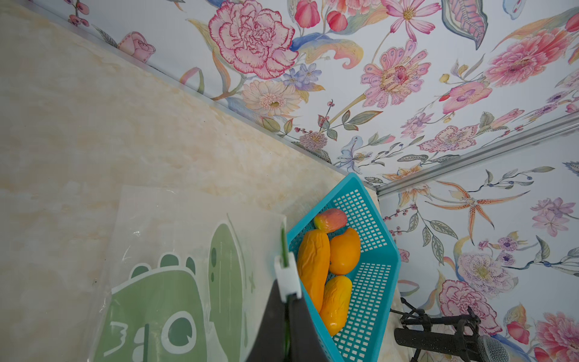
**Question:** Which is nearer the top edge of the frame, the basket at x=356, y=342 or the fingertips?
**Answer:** The fingertips.

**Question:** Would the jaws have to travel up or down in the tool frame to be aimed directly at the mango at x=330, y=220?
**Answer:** down

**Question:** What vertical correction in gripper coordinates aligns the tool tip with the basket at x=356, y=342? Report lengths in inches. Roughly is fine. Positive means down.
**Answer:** 14

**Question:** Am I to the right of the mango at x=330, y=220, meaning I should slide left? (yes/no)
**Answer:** No.

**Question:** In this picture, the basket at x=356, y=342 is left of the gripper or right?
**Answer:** right

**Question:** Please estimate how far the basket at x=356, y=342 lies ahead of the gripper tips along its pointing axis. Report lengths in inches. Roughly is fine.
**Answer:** 6

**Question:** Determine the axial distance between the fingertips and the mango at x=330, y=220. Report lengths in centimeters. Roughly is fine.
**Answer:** 34

